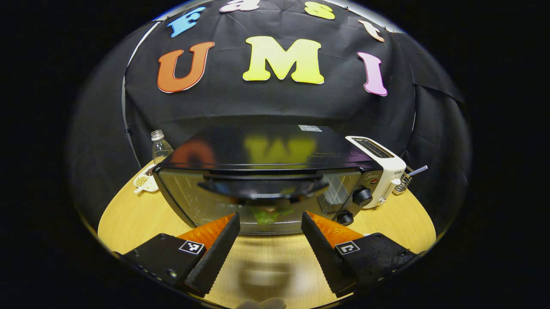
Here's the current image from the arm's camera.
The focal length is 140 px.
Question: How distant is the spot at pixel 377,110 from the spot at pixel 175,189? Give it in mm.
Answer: about 829 millimeters

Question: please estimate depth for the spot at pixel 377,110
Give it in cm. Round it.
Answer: about 51 centimeters

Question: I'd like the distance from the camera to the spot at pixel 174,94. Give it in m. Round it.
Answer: about 0.43 meters

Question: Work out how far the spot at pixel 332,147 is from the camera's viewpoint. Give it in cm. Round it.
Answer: about 19 centimeters

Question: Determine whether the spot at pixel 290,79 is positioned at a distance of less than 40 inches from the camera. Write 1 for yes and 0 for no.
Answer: 1

